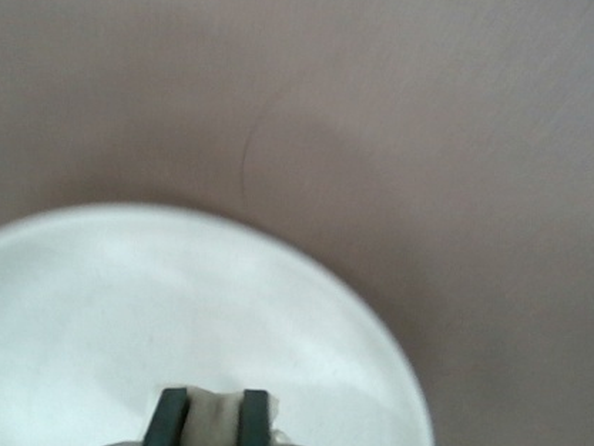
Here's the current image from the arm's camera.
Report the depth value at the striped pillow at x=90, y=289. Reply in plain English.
I can't answer that: there isn't a striped pillow in the photo.
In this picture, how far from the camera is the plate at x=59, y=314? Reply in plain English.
The range from the camera to the plate at x=59, y=314 is 17.2 centimetres.
